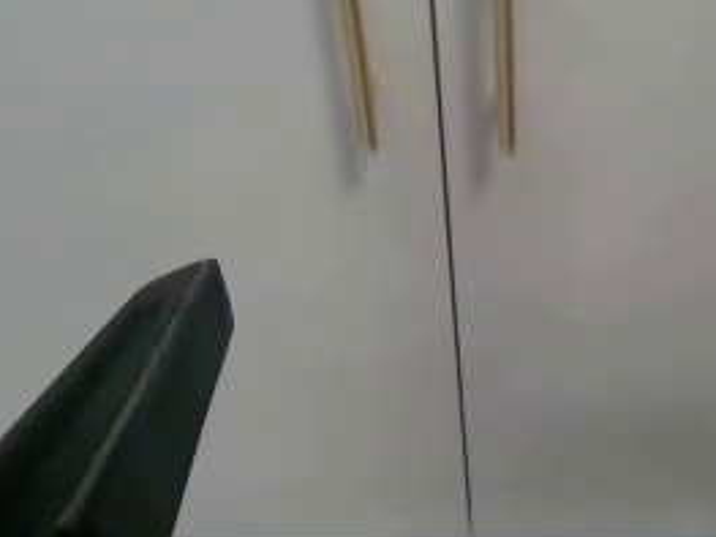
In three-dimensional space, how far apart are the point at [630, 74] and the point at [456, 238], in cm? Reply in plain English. It comes to 16.2 cm.
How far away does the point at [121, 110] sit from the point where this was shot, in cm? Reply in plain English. 56.9 cm.
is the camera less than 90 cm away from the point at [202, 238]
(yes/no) yes
